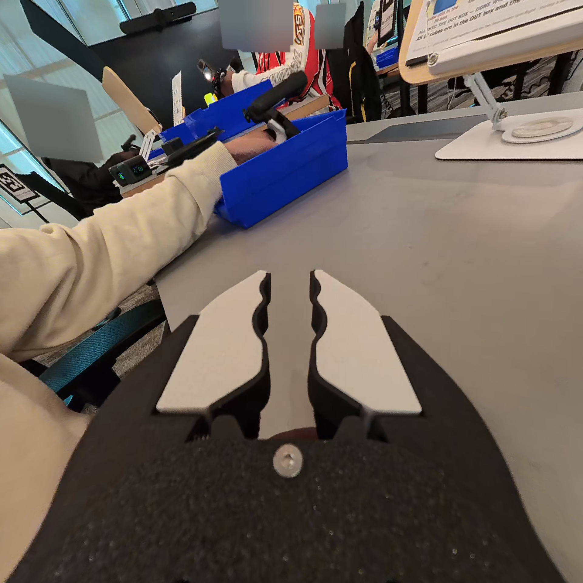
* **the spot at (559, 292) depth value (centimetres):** 17.8
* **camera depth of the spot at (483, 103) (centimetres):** 37.2
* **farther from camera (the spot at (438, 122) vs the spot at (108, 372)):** spot at (438, 122)
